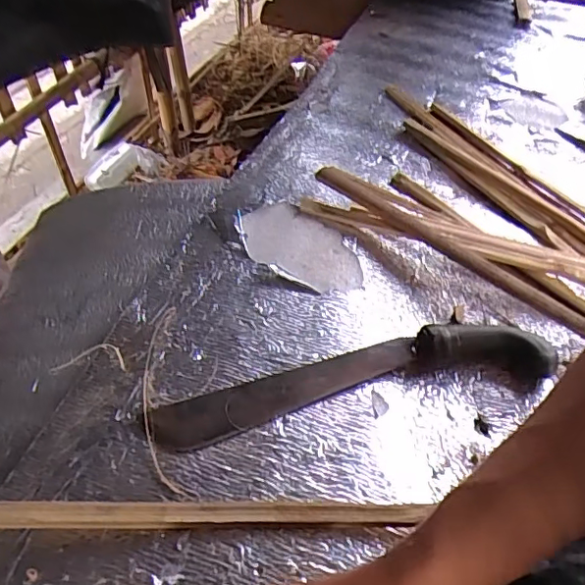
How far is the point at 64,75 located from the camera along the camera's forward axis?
1.239m

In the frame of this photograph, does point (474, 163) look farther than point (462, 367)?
Yes

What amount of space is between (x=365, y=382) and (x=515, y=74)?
765mm

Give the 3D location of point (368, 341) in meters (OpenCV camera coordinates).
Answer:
(0.076, 0.048, 0.545)

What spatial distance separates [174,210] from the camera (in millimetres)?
670

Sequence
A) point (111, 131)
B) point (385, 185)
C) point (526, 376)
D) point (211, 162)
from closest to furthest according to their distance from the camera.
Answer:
point (526, 376) → point (385, 185) → point (211, 162) → point (111, 131)

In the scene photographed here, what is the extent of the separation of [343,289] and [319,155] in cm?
26.4

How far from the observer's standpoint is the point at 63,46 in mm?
970

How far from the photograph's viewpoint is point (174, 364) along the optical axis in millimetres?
500

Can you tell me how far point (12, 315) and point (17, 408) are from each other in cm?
12.8

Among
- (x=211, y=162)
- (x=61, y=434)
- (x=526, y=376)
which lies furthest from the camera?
(x=211, y=162)

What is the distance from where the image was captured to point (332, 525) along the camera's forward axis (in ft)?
1.341

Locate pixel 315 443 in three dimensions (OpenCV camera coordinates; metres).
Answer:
(0.019, 0.126, 0.458)

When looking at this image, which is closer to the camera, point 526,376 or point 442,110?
point 526,376

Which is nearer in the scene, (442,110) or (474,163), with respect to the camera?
(474,163)

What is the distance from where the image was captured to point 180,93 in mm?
1689

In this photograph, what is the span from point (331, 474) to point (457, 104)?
708mm

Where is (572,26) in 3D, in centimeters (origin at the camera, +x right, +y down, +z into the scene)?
(60.4, -57.3, 118.4)

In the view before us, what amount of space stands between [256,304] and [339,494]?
20.6 cm

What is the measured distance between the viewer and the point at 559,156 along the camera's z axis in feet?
2.758

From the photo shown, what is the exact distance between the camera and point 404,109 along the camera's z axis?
0.892m

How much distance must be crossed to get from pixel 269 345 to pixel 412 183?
0.356 m

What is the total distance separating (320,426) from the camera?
1.546 ft
